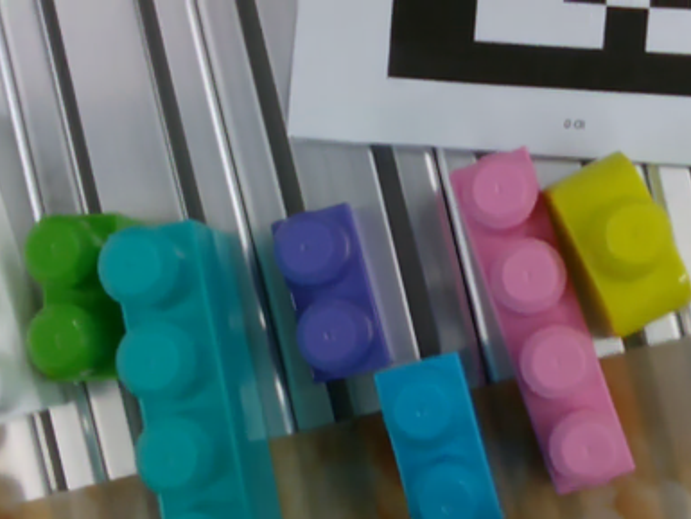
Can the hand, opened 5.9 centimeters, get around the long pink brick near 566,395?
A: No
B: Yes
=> B
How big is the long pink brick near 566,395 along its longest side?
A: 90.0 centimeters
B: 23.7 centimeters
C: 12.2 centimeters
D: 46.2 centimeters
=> C
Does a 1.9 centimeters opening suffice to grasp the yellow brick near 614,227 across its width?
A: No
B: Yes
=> A
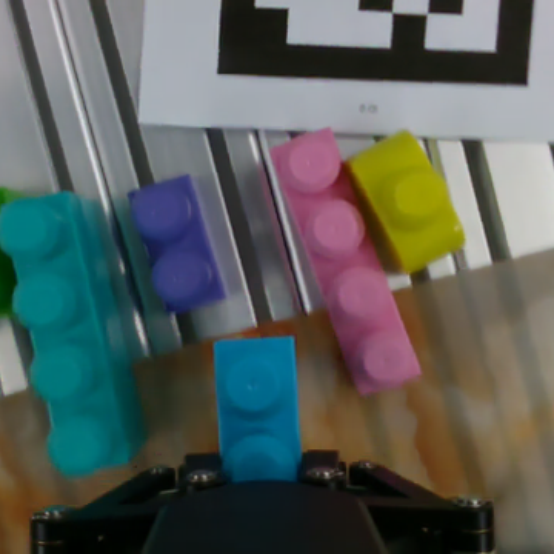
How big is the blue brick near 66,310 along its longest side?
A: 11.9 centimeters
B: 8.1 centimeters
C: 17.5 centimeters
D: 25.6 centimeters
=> A
